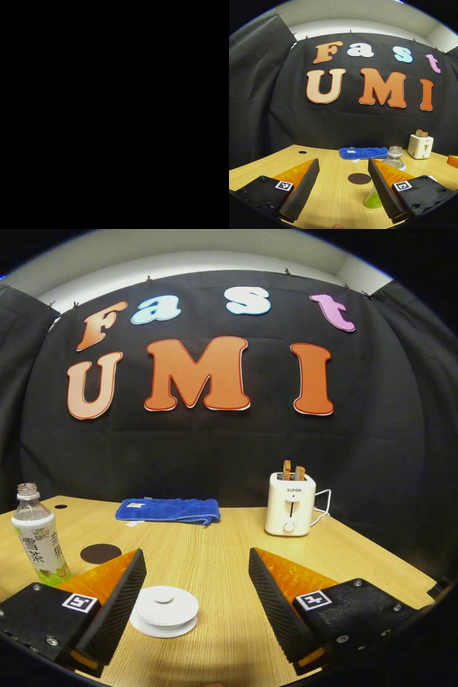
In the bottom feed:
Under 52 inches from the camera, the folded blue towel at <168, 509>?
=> yes
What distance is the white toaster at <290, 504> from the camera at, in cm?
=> Its depth is about 45.2 centimetres.
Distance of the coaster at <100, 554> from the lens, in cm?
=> It's 30.8 centimetres away.
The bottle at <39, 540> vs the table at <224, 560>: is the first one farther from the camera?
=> no
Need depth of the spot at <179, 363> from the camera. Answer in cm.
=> Close to 63.8 centimetres.
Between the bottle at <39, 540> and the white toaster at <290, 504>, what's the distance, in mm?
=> 471 millimetres or so.
